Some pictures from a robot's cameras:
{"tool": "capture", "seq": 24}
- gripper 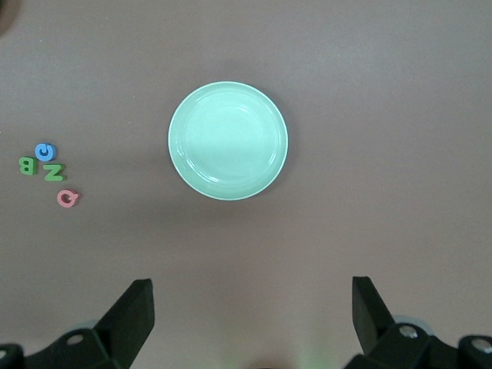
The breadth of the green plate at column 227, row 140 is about 19.9 cm.
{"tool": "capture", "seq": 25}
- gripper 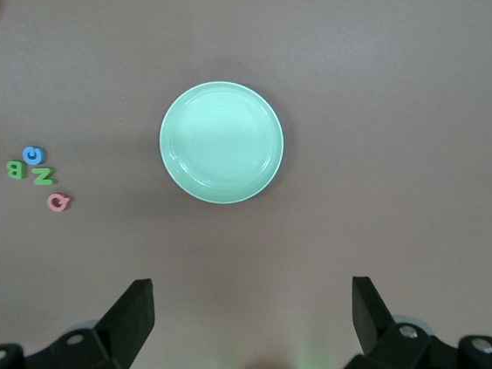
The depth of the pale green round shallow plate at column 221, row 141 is 55.9 cm.
